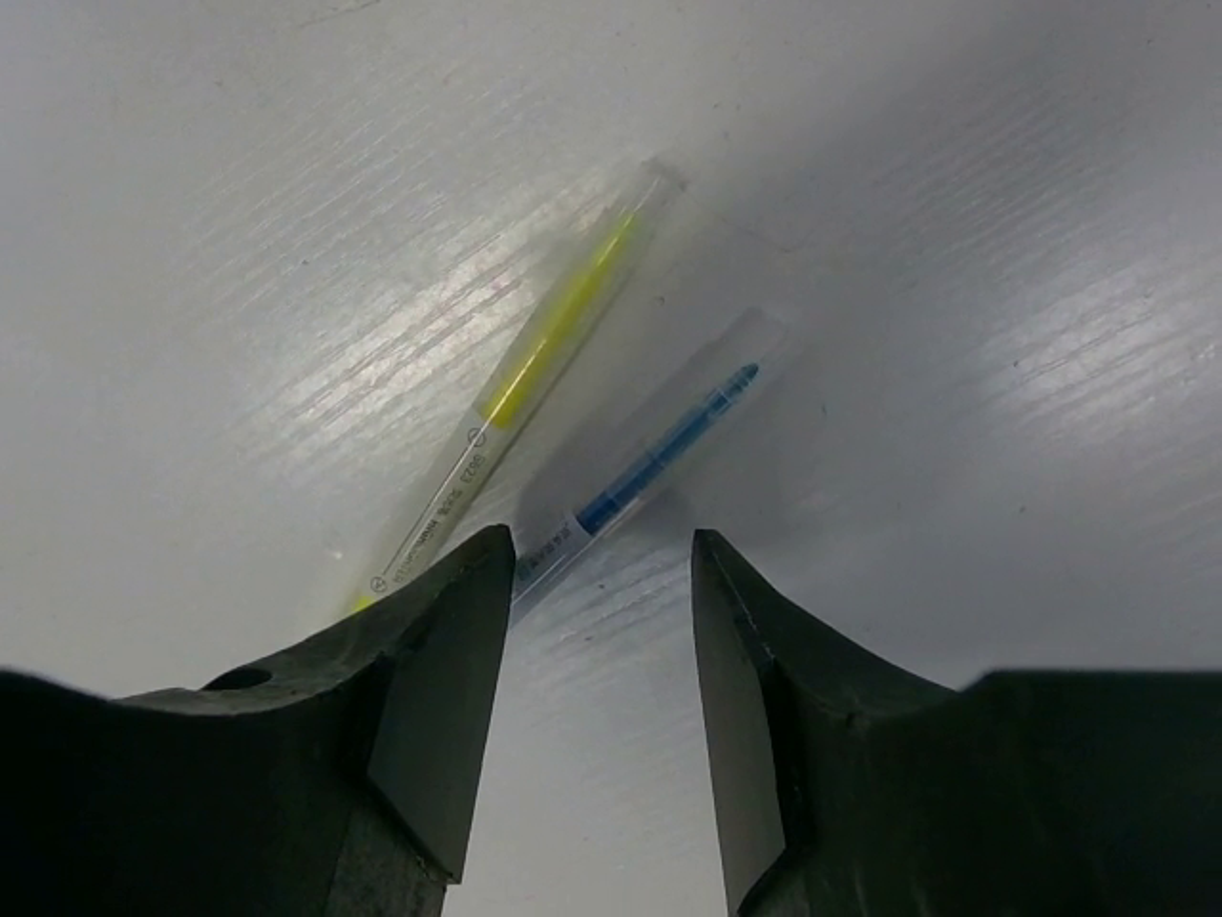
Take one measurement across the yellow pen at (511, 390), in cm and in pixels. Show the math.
Physical span: about 1.0 cm
Edge pixels: (491, 377), (537, 408)
Apparent span = sqrt((537 - 491)^2 + (408 - 377)^2) = 55 px
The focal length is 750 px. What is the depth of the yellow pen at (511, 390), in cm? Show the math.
Depth = focal length * physical span / apparent span = 750 * 1.0 / 55 = 13.6 cm
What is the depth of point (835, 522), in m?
0.148
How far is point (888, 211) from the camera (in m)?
0.127
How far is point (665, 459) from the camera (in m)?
0.146
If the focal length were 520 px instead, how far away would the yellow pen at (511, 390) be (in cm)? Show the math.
Depth = focal length * physical span / apparent span = 520 * 1.0 / 55 = 9.5 cm
